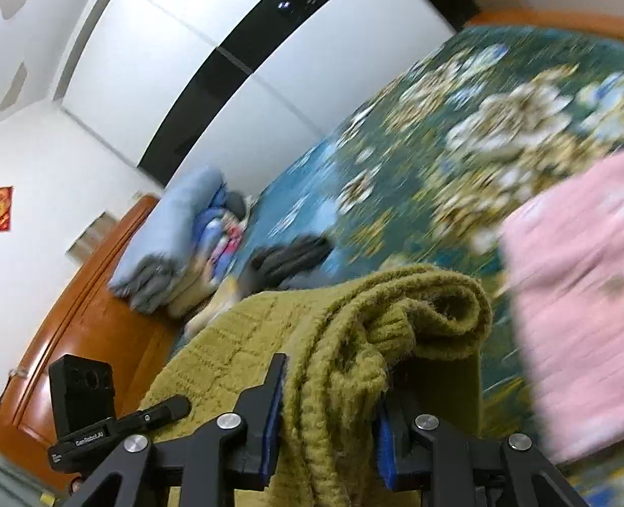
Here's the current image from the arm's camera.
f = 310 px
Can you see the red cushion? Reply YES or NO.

NO

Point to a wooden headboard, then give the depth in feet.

(78, 322), 4 ft

